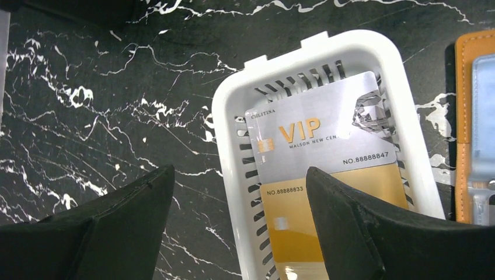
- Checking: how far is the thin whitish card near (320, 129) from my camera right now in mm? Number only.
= 158
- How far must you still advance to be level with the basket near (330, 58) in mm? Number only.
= 39
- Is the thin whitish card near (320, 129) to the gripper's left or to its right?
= right
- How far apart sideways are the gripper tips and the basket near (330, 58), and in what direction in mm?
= right by 50
